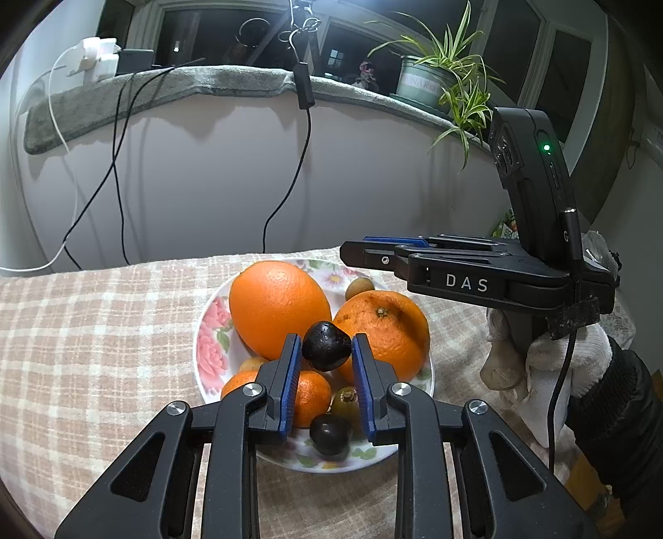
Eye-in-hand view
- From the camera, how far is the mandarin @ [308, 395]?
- 5.4in
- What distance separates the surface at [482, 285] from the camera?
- 3.9in
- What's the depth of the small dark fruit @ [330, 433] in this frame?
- 4.8in
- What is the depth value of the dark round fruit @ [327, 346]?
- 4.7in
